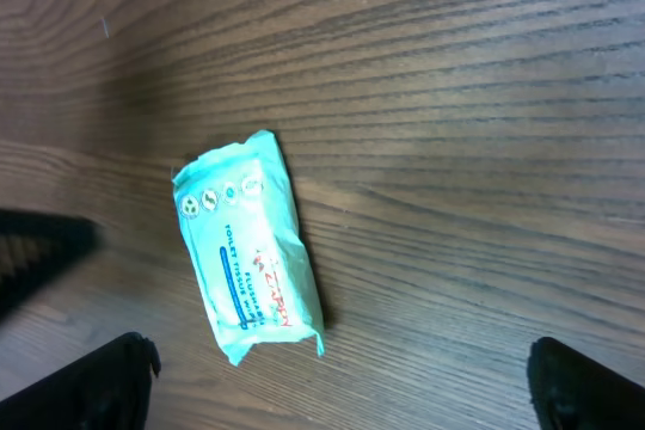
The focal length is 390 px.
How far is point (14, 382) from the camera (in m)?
0.462
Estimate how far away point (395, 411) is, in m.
0.223
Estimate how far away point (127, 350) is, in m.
0.085
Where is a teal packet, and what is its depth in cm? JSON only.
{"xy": [234, 201], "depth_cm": 20.8}
